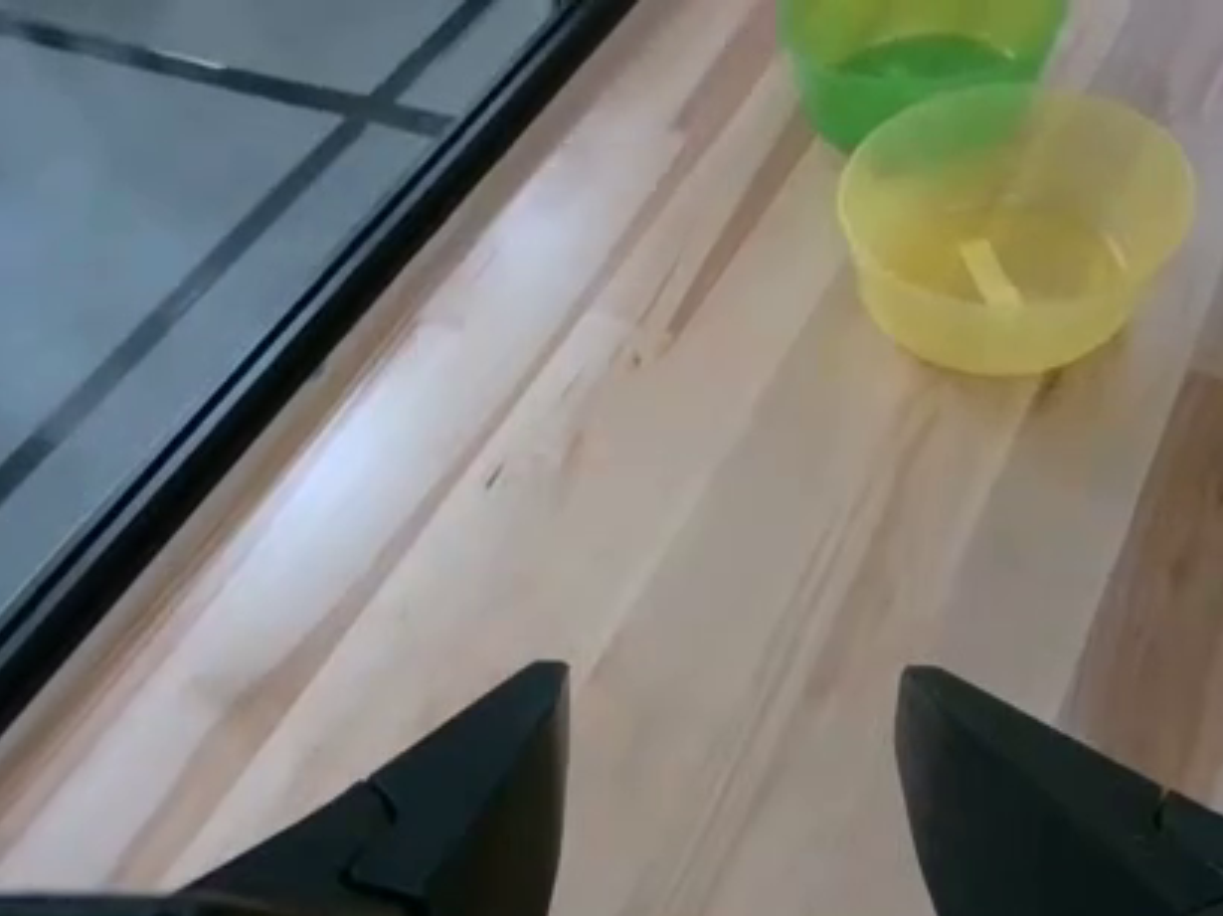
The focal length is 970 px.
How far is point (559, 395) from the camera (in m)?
0.384
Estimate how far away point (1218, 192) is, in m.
0.376
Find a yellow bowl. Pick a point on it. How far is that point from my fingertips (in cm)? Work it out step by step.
Where the fingertips would meet: at (752, 714), depth ≈ 11.0 cm
Yellow bowl: at (1015, 222), depth ≈ 38.0 cm
Ahead = object depth − fingertip depth = 38.0 − 11.0 = 27.0 cm
Right of the fingertips ≈ 12.9 cm
Down from the fingertips ≈ -14.7 cm
Distance = √(ahead² + right² + down²) = √(27.0² + 12.9² + (-14.7)²) = 33.3 cm
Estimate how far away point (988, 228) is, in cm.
38.1
